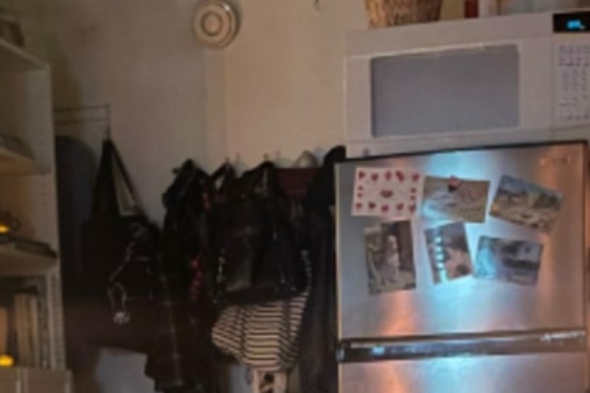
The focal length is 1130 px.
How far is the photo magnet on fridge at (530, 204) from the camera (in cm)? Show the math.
Edge pixels: (494, 194), (559, 215)
True size ≈ 14.4 cm
Apparent size = √((559 - 494)² + (215 - 194)²) = 68 px
Distance from the camera = focal length · true size / apparent size = 1130 · 14.4 / 68 = 239.3 cm
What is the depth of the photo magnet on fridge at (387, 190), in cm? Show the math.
Edge pixels: (351, 193), (421, 193)
True size ≈ 15.2 cm
Apparent size = 421 - 351 = 70 px
Distance from the camera = focal length · true size / apparent size = 1130 · 15.2 / 70 = 245.4 cm
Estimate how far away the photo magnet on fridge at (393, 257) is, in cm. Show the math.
Edge pixels: (390, 221), (389, 292)
True size ≈ 15.5 cm
Apparent size = √((390 - 389)² + (292 - 221)²) = 71 px
Distance from the camera = focal length · true size / apparent size = 1130 · 15.5 / 71 = 246.7 cm
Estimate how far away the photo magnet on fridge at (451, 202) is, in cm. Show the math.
Edge pixels: (421, 199), (488, 199)
True size ≈ 14.4 cm
Apparent size = 488 - 421 = 67 px
Distance from the camera = focal length · true size / apparent size = 1130 · 14.4 / 67 = 242.9 cm
